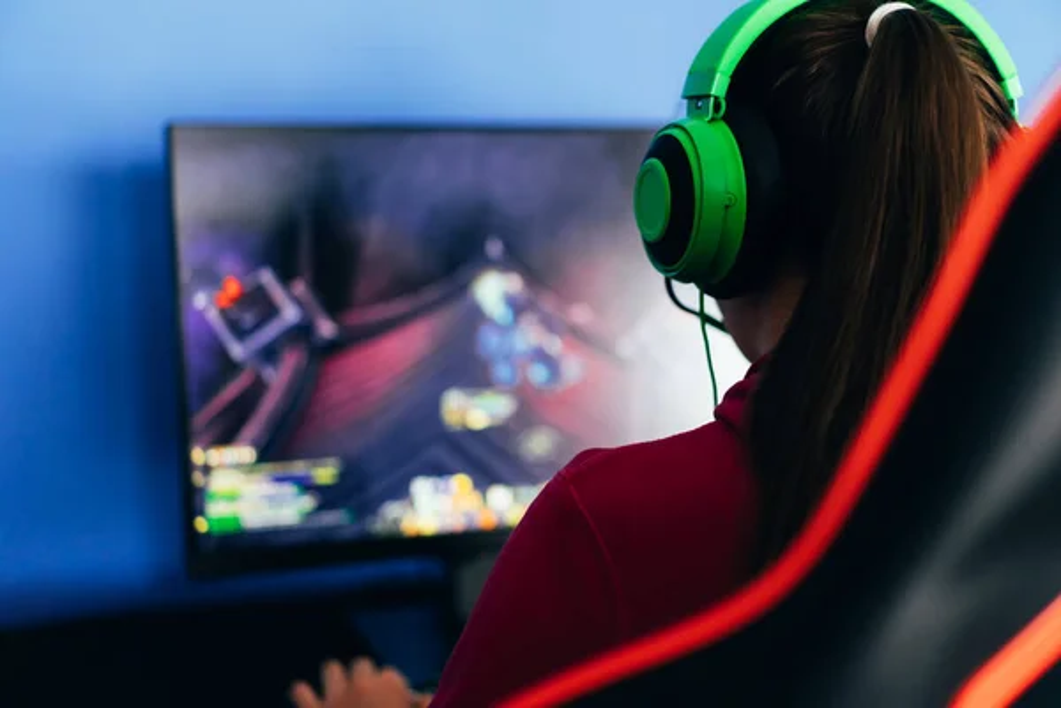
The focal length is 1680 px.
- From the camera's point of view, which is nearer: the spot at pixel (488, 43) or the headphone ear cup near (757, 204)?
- the headphone ear cup near (757, 204)
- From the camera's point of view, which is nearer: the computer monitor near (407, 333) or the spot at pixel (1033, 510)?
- the spot at pixel (1033, 510)
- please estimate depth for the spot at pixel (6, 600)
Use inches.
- 61.5 inches
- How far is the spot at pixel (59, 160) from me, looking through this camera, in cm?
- 153.5 centimeters
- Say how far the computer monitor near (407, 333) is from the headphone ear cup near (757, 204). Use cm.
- 65.2 centimeters
